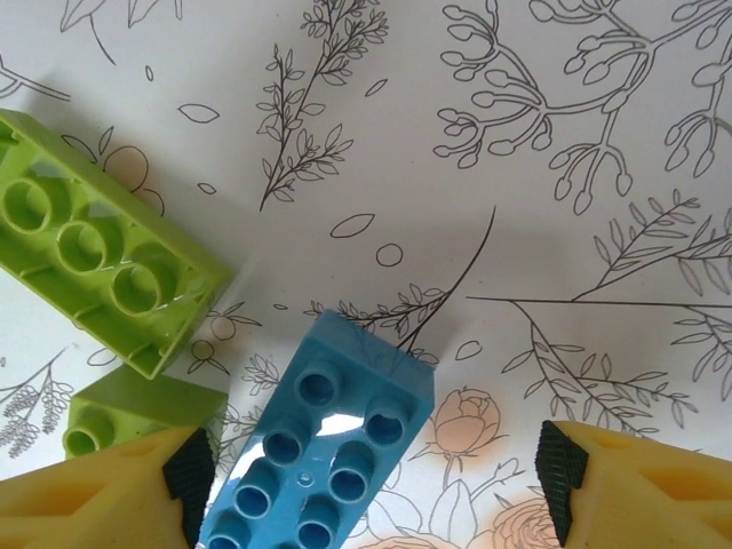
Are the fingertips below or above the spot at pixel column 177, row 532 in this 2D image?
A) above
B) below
A
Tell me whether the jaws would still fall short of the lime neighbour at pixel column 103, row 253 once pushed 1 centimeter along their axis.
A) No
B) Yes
B
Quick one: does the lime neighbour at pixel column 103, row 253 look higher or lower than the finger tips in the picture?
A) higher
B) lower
A
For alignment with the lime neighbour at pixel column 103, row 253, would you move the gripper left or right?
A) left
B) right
A
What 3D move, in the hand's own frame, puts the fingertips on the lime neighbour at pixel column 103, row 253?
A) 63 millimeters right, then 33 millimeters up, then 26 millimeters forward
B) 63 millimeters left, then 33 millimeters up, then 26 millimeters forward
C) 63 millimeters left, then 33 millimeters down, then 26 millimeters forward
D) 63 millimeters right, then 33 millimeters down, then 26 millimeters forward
B
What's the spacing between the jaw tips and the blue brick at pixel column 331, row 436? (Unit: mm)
11 millimeters
